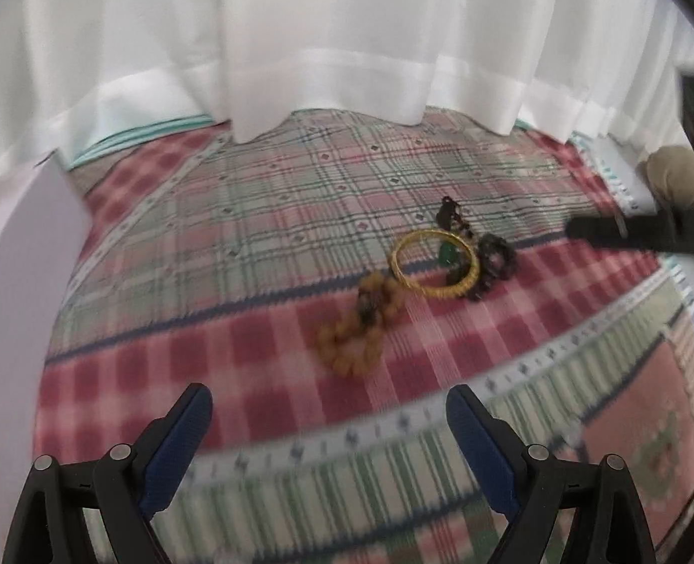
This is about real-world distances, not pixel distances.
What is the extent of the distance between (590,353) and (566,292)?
0.060 m

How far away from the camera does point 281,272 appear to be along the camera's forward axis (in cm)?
21.9

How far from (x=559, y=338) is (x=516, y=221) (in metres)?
0.126

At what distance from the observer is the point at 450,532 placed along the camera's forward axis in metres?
0.130

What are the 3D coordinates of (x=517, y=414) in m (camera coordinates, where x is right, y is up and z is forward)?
(0.116, -0.086, 0.171)

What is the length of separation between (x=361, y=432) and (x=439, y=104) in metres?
0.443

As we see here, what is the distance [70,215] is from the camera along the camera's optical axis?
19.7 cm

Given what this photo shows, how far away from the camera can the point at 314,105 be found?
1.166 feet

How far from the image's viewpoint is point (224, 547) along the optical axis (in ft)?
0.378

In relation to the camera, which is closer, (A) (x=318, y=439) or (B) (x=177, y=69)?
(A) (x=318, y=439)

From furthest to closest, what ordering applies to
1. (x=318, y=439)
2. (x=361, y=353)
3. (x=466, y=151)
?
1. (x=466, y=151)
2. (x=361, y=353)
3. (x=318, y=439)

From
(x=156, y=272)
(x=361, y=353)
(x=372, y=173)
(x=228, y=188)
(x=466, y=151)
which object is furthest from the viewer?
(x=466, y=151)

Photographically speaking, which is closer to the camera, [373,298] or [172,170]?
[373,298]

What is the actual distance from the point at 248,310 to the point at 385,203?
150 millimetres

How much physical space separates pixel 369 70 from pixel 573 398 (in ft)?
1.282

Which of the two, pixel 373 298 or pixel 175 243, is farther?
pixel 175 243

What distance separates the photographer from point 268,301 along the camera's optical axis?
0.205 metres

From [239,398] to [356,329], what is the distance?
0.084m

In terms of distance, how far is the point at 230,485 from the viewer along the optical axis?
13.7cm

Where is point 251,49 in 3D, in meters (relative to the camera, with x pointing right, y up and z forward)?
(-0.087, 0.230, 0.229)

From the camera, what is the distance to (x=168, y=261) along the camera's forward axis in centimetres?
21.7

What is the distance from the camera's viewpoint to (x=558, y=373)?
0.188 m

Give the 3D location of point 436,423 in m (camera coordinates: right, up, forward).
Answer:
(0.056, -0.084, 0.169)
